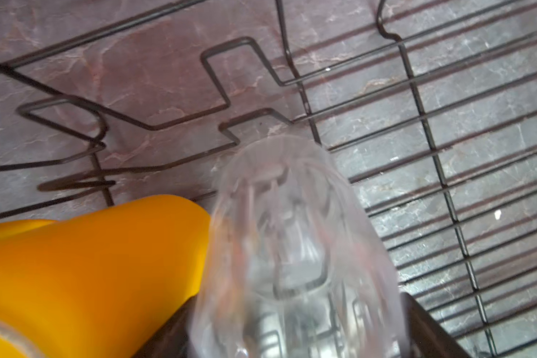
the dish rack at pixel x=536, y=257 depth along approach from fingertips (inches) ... 3.5
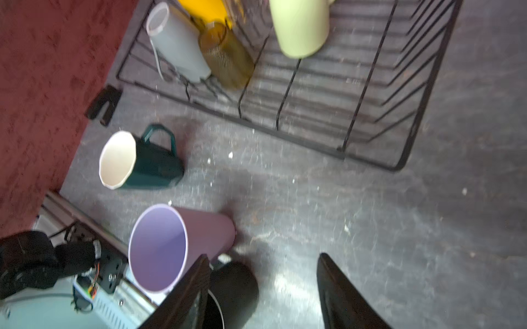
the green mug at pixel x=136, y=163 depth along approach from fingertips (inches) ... 7.0
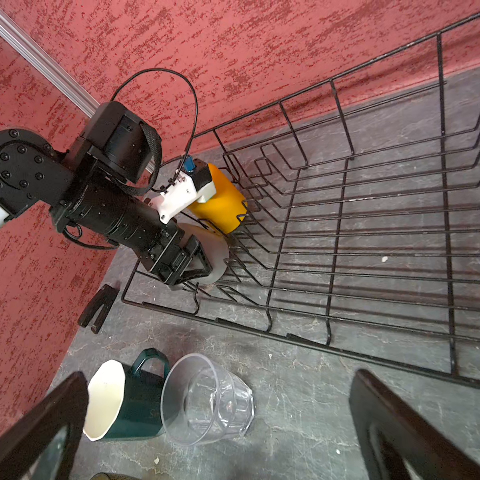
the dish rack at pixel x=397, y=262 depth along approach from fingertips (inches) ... 8.3
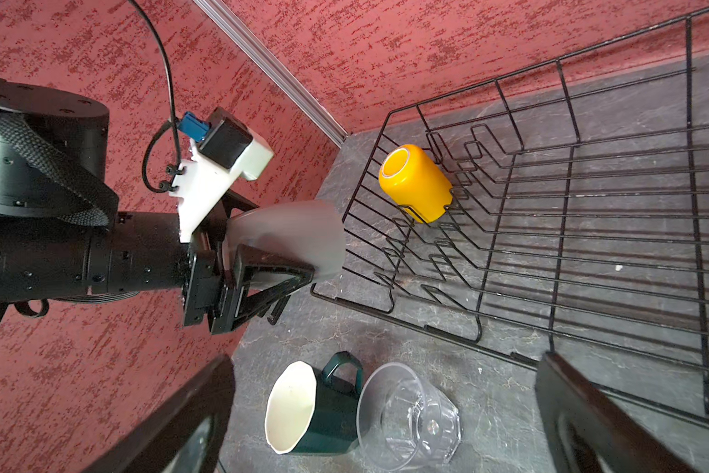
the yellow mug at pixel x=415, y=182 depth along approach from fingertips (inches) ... 13.3
